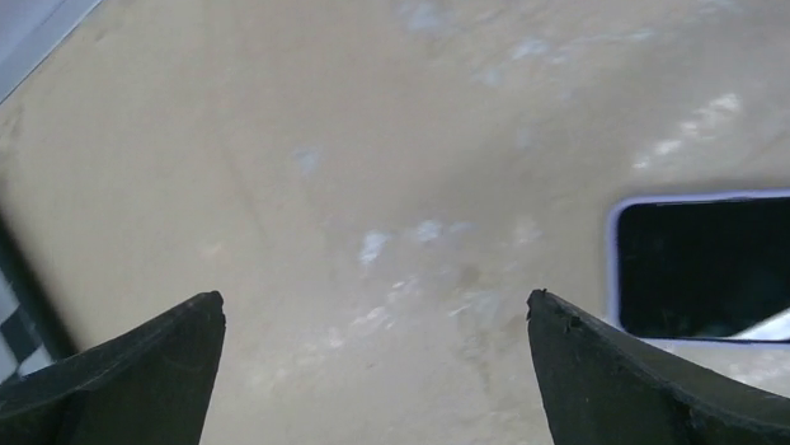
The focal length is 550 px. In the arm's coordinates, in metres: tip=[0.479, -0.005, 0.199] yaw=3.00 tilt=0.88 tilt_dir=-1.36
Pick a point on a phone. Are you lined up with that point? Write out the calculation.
Phone: pixel (765, 265)
Where the gripper would land if lowered vertically: (495, 280)
Error right in the picture: about 0.129 m
Error up in the picture: about 0.011 m
Picture right, in the arm's axes = (cos(yaw), sin(yaw)) = (cos(3.00), sin(3.00)) = (-0.990, 0.141)
Picture up, in the arm's axes = (-sin(yaw), cos(yaw)) = (-0.141, -0.990)
Move = error right * picture right + error up * picture up = 0.129 * (-0.990, 0.141) + 0.011 * (-0.141, -0.990) = (-0.129, 0.007) m
New position = tip + move = (0.479, -0.005) + (-0.129, 0.007) = (0.350, 0.002) m
Length of the move = sqrt((-0.129)^2 + 0.007^2) = 0.129 m
Lined up (within 0.02 m)? 0.129 >= 0.02, so no
